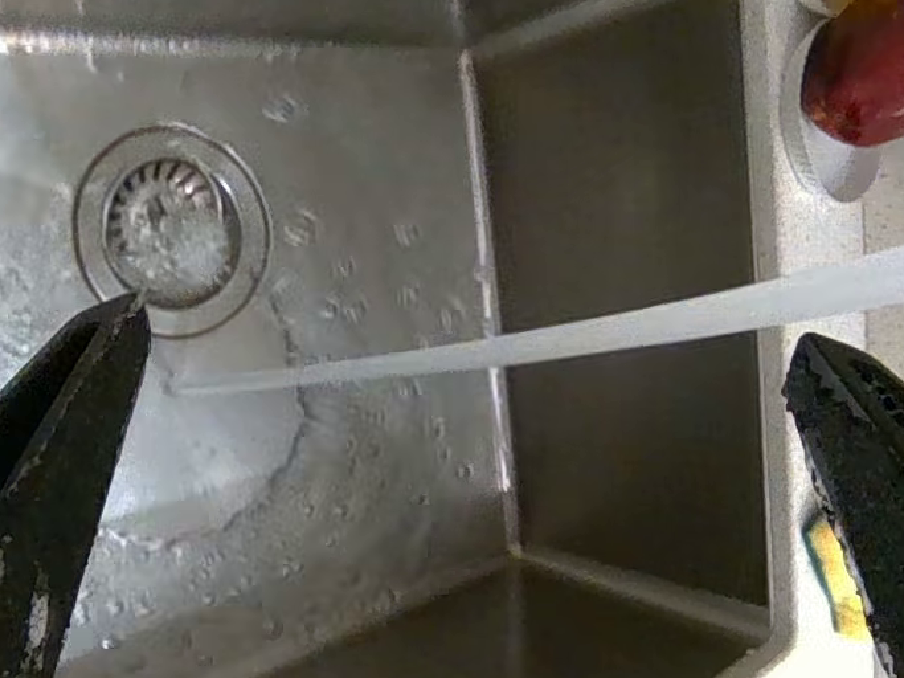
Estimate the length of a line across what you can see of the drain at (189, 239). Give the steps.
Real size ≈ 11.9 cm
Opposite edges: (87, 172), (256, 283)
Apparent size = √((256 - 87)² + (283 - 172)²) = 202 px
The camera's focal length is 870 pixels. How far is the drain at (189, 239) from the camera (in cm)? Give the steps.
Distance from the camera = focal length · real size / apparent size = 870 · 11.9 / 202 = 51.3 cm
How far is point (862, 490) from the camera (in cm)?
10.3
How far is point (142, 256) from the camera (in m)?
0.497
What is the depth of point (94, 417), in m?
0.104
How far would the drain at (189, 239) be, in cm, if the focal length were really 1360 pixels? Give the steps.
Distance from the camera = focal length · real size / apparent size = 1360 · 11.9 / 202 = 80.1 cm
